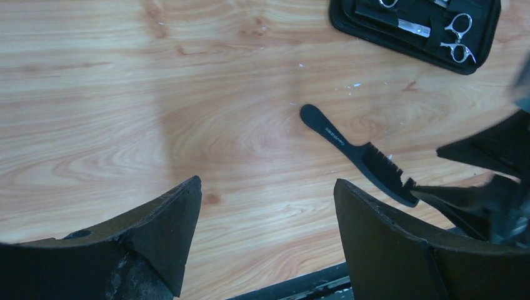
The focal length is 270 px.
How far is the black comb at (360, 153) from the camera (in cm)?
33.5
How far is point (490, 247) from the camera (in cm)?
6.1
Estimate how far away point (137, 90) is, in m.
0.234
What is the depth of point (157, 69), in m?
0.236
